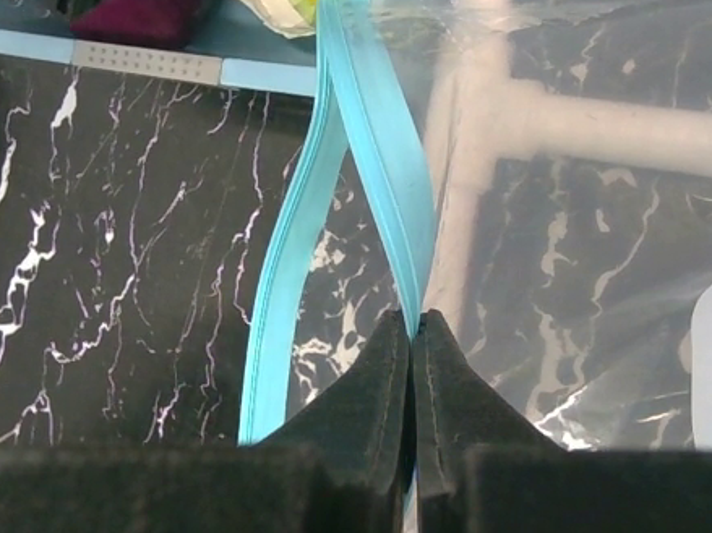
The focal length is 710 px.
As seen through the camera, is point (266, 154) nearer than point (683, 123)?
No

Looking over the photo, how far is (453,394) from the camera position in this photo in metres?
0.10

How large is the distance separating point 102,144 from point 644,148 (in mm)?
301

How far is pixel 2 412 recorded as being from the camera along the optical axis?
0.46 m

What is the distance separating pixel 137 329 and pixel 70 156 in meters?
0.11

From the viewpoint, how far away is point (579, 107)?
303 millimetres

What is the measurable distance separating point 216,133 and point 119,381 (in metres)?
0.15

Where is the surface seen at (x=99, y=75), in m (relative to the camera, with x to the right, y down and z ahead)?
(-0.149, -0.113, 0.421)

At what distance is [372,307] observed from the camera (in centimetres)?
34.8

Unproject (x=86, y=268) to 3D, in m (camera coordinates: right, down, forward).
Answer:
(-0.156, 0.000, 0.428)

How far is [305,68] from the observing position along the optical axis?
0.27m

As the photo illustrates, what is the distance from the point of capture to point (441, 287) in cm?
31.7

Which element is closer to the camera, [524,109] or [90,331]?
[524,109]

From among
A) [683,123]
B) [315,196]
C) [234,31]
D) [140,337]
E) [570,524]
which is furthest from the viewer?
[140,337]

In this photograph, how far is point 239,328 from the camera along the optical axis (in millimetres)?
382

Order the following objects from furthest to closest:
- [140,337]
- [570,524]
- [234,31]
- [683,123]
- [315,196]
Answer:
[140,337], [234,31], [683,123], [315,196], [570,524]

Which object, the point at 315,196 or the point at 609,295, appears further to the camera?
the point at 609,295

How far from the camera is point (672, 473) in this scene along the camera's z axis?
0.03m

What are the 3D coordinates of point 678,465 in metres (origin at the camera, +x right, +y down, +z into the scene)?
(0.016, 0.010, 0.033)

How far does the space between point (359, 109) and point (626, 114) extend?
0.673ft

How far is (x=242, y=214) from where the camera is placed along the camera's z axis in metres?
0.38

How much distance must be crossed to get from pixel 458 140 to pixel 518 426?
0.24 metres

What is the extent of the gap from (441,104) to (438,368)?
227 millimetres
